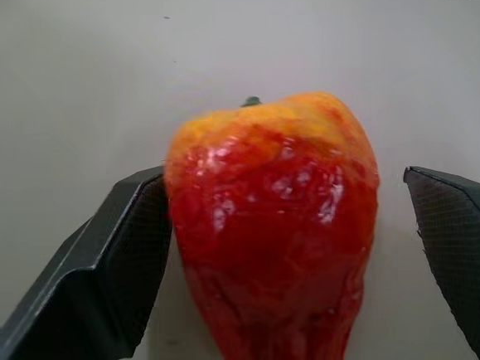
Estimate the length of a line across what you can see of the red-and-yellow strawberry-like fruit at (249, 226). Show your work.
True size ≈ 4.5 cm
Endpoints: (173, 226), (375, 226)
Size in pixels = 375 - 173 = 202 px
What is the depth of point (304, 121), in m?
0.073
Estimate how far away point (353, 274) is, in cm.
7.2
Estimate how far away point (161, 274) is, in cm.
8.0
